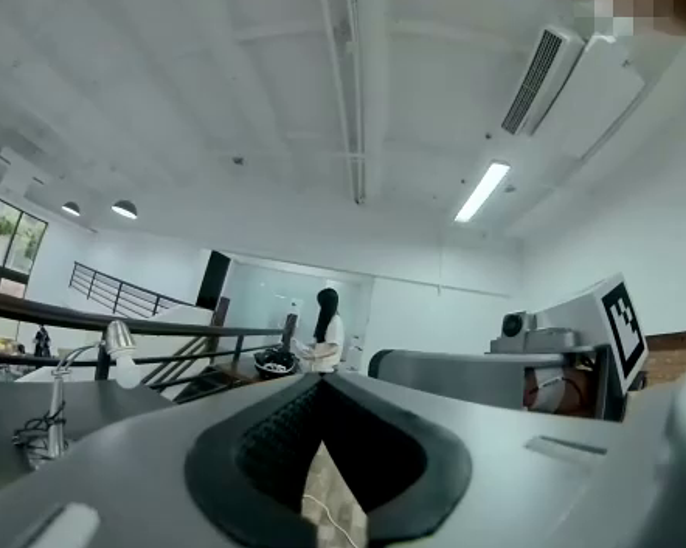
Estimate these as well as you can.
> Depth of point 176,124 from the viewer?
2732 millimetres
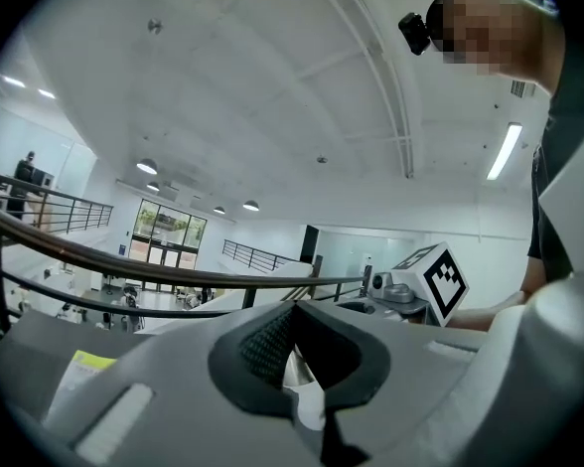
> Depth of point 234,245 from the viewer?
6529 millimetres
